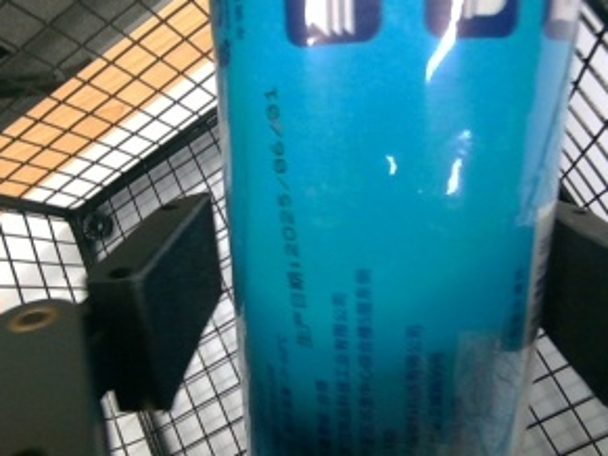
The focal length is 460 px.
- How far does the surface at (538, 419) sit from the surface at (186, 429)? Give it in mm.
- about 153 mm
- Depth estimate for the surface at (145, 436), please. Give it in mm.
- about 217 mm
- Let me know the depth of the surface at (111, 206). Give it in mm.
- about 244 mm
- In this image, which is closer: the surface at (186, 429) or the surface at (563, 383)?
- the surface at (563, 383)
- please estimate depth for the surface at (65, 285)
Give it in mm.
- about 240 mm
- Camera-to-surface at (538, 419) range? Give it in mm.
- about 158 mm
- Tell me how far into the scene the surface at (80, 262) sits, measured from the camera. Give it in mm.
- about 244 mm
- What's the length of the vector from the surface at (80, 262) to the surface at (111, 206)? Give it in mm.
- about 33 mm
